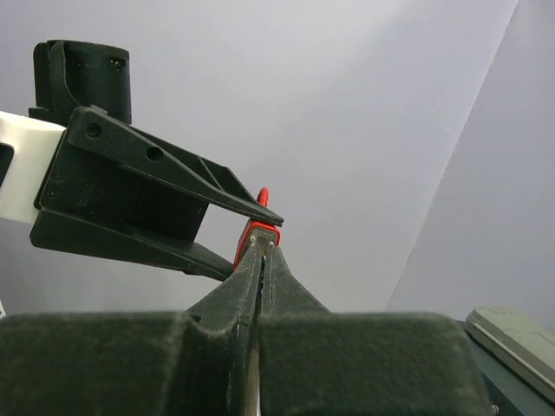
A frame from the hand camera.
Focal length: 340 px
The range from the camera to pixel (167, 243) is twenty-one centimetres.
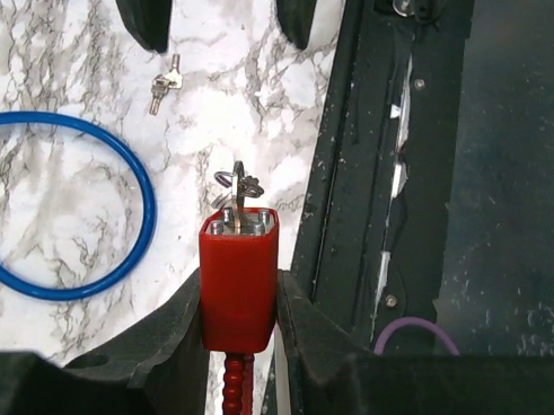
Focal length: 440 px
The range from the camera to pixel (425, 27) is fifty-two centimetres.
